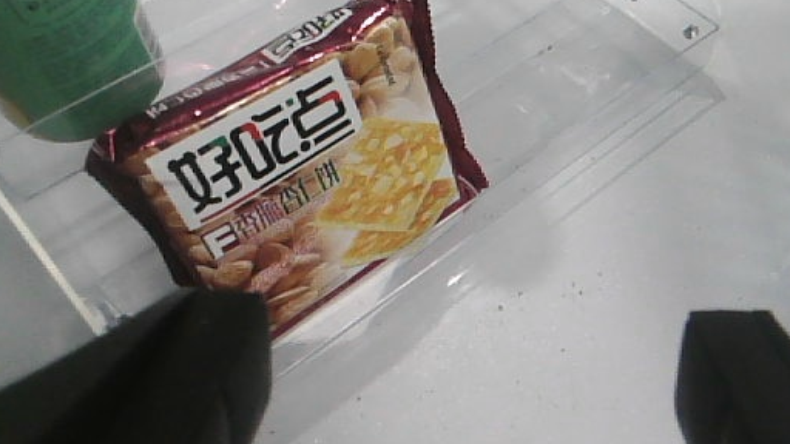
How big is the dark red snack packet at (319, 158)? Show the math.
Physical size ≈ 13.7 cm
Edge pixels: (161, 252), (441, 87)
Apparent size = √((441 - 161)² + (252 - 87)²) = 325 px
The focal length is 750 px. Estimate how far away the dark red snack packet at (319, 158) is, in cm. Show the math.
Distance = focal length · physical size / apparent size = 750 · 13.7 / 325 = 31.6 cm
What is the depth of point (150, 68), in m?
0.290
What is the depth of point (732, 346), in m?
0.099
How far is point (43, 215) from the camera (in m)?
0.405
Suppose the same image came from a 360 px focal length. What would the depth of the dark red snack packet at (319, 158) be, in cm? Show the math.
Distance = focal length · physical size / apparent size = 360 · 13.7 / 325 = 15.2 cm
